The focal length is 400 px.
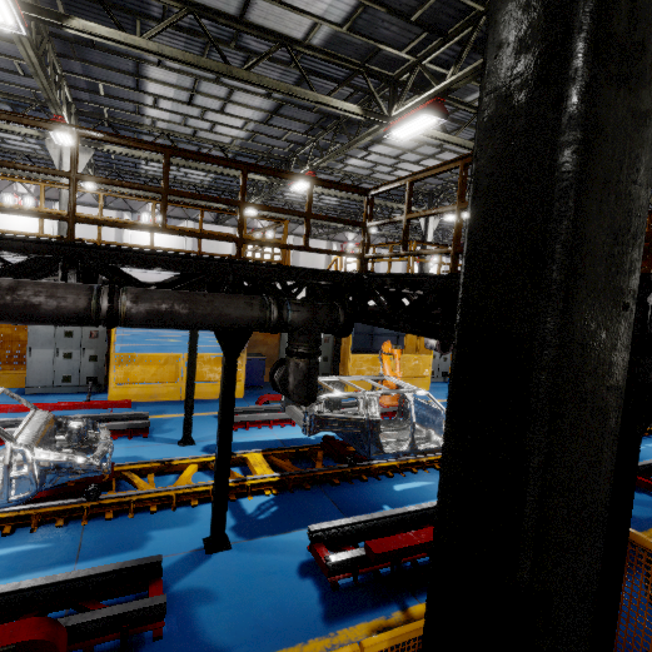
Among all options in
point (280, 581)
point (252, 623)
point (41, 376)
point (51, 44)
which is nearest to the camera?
point (252, 623)

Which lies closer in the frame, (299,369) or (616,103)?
(616,103)

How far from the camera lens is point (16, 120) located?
4.32 meters

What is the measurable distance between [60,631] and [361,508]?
4709 mm

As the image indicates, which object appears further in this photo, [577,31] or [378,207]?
[378,207]

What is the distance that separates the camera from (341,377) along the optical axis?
31.4 ft

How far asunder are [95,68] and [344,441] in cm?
1153

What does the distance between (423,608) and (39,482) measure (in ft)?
18.5

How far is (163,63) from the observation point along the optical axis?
981 cm

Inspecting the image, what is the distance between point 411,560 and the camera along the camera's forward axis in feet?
19.5

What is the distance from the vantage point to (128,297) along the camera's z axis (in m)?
4.57

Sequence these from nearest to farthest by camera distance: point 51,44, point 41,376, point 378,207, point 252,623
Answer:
point 252,623 < point 51,44 < point 41,376 < point 378,207

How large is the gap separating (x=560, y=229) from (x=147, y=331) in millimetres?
29178

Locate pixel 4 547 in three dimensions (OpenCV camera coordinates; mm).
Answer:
(-4409, 3029, 5572)

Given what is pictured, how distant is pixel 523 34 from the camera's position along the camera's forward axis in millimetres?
1311

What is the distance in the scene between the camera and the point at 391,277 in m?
5.75

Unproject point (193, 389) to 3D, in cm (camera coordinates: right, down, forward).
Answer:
(-308, 147, 934)

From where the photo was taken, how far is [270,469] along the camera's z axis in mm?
8068

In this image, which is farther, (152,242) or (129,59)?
(129,59)

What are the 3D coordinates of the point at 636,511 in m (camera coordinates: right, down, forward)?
(6.20, 3.69, 8.16)

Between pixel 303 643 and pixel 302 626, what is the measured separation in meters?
0.23

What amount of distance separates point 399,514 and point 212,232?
22.8 feet

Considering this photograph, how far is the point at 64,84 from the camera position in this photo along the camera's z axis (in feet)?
36.2
